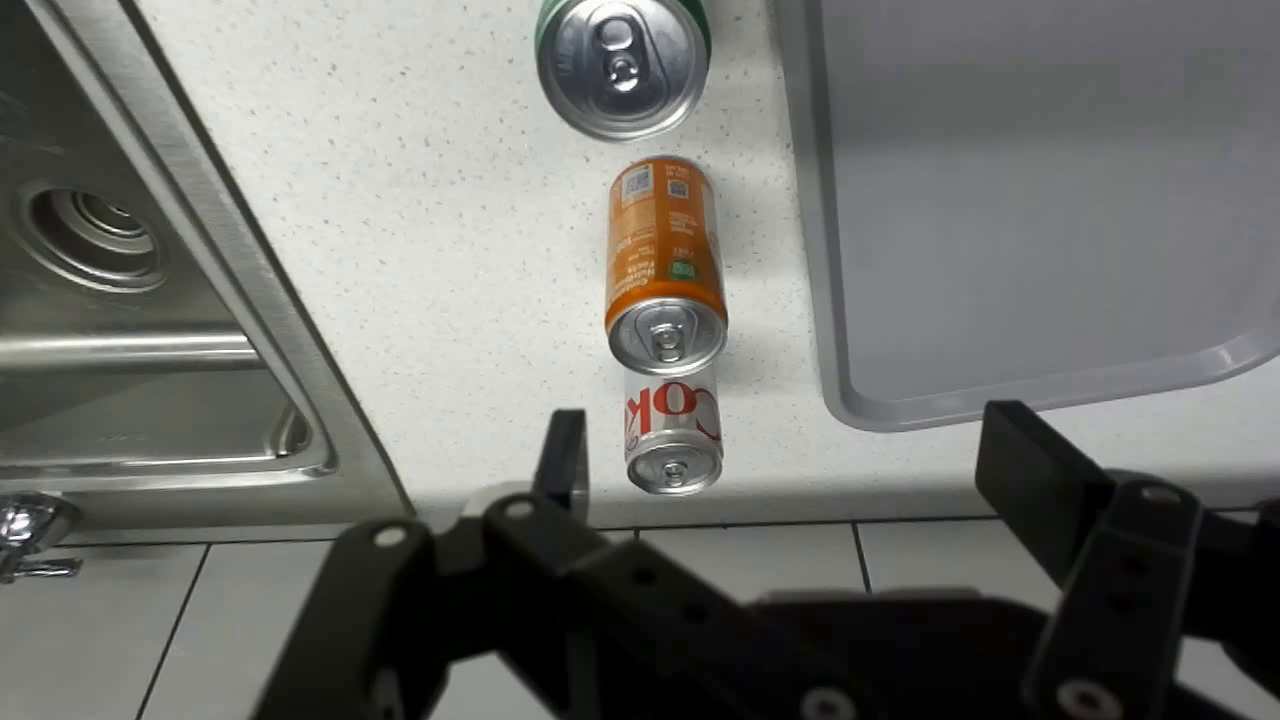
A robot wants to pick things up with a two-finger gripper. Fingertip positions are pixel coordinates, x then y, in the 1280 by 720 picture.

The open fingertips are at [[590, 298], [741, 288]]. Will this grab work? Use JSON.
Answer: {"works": true}

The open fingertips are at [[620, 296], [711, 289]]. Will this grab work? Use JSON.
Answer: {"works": false, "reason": "too_narrow"}

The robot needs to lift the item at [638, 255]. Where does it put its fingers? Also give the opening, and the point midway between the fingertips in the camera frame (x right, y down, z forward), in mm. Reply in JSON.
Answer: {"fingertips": [[587, 294], [743, 287]], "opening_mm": 75, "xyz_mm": [9, -29, 348]}

